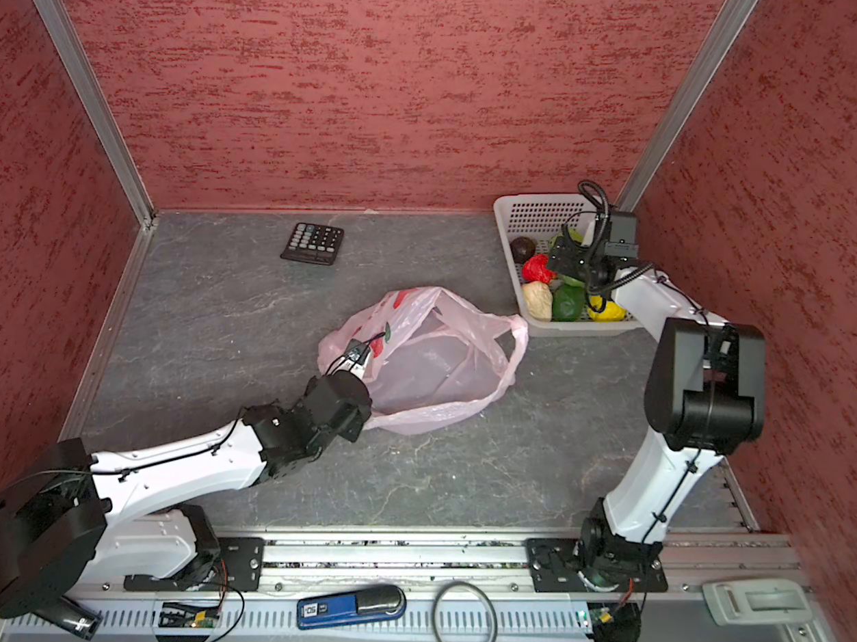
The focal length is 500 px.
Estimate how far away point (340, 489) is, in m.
0.826
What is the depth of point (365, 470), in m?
0.847
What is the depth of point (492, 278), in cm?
113.0
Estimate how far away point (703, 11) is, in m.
0.901
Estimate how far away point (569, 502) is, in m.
0.820
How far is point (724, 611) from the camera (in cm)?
70.0
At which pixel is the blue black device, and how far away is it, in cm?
(377, 604), 67.2 cm
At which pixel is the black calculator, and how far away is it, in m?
(316, 243), 1.153 m
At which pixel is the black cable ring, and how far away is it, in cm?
(495, 621), 70.4 cm
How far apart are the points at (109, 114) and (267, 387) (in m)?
0.664
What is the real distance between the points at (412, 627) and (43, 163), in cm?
96.0
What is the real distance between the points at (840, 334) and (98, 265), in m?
1.299
